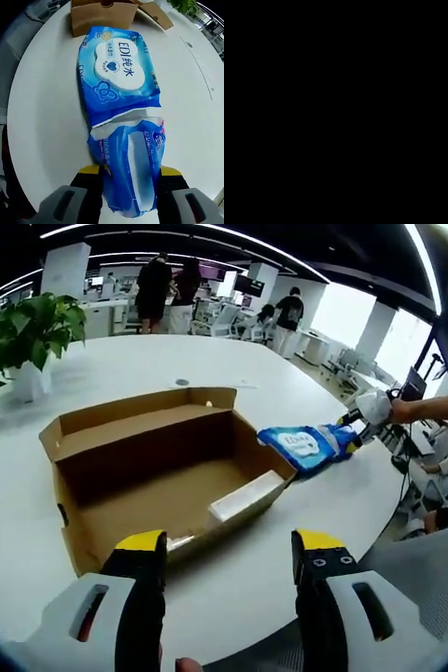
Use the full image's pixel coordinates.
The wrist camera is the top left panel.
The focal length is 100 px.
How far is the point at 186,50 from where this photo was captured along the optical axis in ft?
0.73

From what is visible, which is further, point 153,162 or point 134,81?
point 134,81

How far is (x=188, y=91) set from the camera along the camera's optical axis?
179 mm

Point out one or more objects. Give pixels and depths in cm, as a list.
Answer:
- wipes pack [120, 93]: 12.5 cm

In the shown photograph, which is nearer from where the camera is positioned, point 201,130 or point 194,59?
point 201,130

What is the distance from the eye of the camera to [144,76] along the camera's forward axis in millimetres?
134

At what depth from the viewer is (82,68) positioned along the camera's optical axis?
127 mm

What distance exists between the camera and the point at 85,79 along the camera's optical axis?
0.404 feet

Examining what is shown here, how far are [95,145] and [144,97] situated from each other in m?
0.09

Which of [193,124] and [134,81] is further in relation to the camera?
[193,124]

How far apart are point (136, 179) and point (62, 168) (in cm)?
12.0

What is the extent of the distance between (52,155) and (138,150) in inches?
5.40

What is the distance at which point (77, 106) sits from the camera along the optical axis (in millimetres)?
149

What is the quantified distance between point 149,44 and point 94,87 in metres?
0.20

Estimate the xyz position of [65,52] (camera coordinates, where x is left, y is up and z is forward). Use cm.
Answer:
(10.8, 12.9, 17.1)

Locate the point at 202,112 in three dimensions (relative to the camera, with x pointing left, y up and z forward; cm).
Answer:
(-22.6, 0.5, 17.3)

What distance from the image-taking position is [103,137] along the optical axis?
0.10 m

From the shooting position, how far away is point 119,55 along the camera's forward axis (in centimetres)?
13.5
